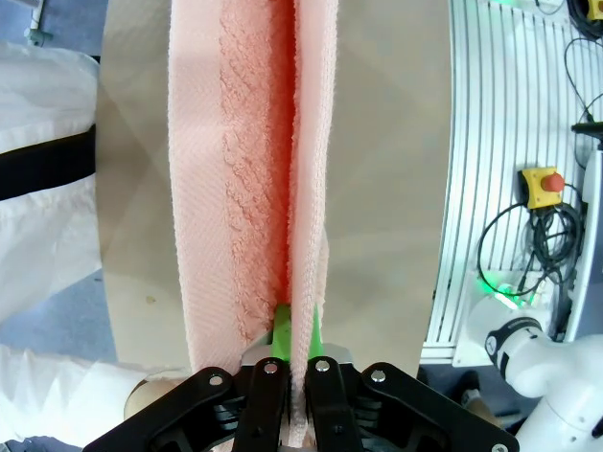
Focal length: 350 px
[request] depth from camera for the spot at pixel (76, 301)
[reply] It's roughly 1570mm from the lens.
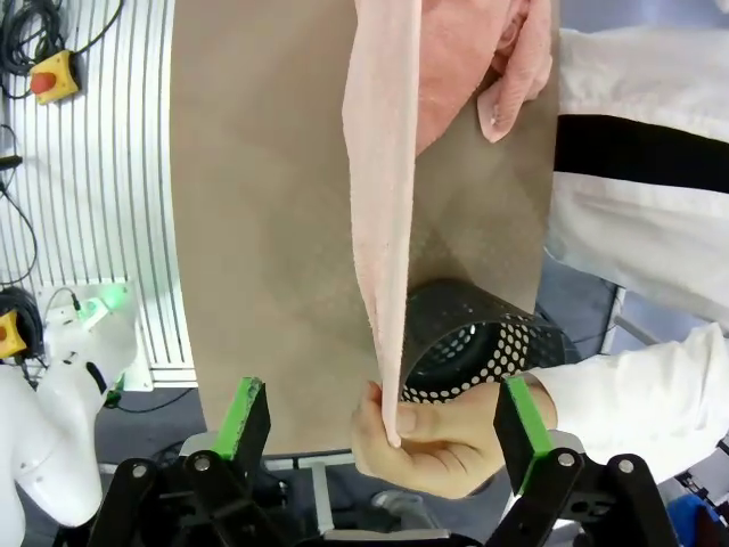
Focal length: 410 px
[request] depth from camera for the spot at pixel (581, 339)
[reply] It's roughly 1938mm from the lens.
